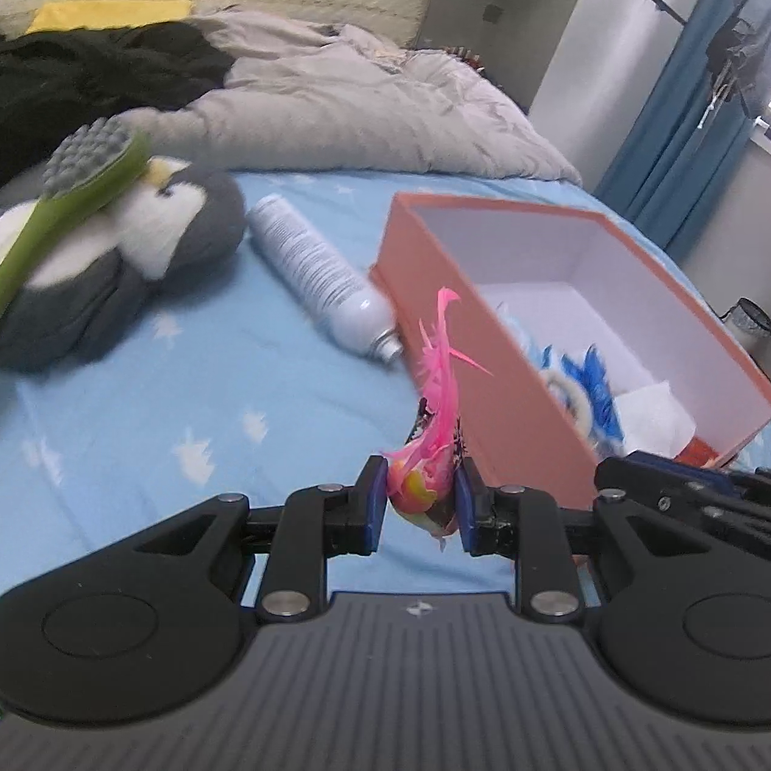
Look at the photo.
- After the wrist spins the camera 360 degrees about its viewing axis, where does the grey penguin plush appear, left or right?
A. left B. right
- A
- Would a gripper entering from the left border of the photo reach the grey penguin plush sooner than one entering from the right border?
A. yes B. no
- A
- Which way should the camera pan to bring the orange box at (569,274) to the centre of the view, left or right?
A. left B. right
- B
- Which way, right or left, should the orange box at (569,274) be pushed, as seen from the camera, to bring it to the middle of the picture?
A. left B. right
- A
